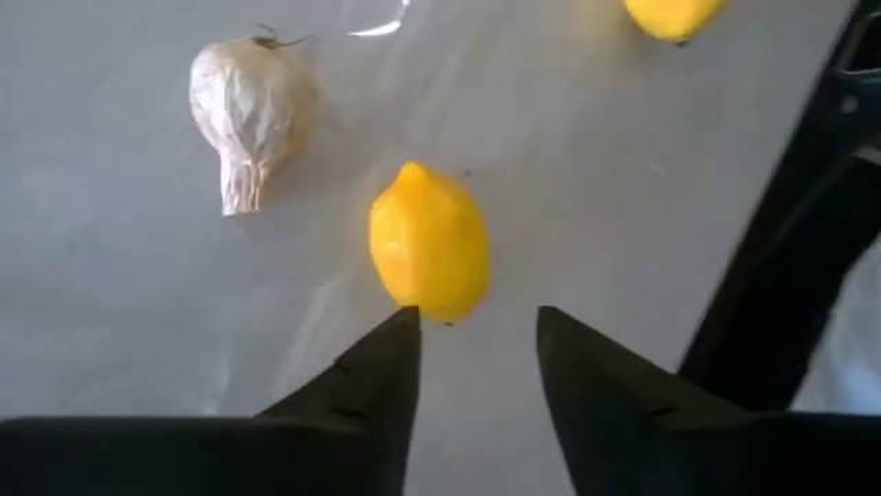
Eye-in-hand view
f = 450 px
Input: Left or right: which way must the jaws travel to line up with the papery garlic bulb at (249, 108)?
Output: I'd say left.
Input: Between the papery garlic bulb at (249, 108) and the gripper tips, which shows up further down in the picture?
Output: The gripper tips are further down in the picture.
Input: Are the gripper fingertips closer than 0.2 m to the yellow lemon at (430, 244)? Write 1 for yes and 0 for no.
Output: 1
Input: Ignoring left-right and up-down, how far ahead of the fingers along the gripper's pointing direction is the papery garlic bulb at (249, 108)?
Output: 6.3 cm in the pointing direction.
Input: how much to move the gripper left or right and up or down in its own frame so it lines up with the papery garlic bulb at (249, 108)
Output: Move the gripper 7.7 cm left and 5.0 cm up.
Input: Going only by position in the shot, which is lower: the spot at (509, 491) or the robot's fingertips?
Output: In the shot, the spot at (509, 491) appears lower than the robot's fingertips.
